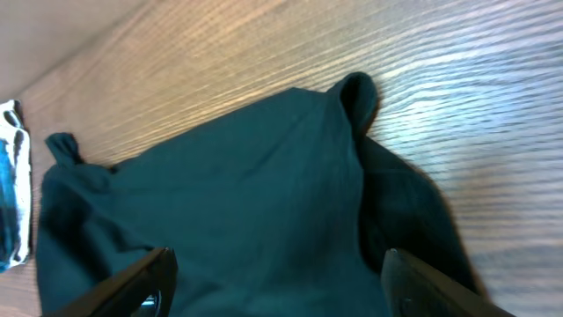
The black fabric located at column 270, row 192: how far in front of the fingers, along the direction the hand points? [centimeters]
11.2 cm
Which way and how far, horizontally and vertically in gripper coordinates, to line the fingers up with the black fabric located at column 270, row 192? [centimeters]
left: 0.7 cm and down: 4.1 cm
